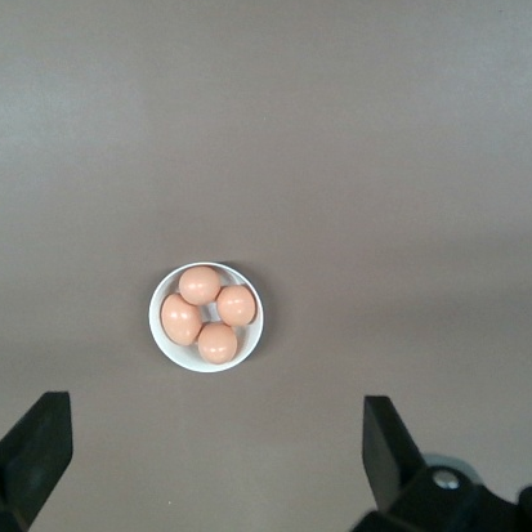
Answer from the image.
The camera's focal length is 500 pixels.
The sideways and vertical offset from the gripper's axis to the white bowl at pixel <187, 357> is 57 mm left and 124 mm down.
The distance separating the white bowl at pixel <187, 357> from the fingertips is 382 mm.
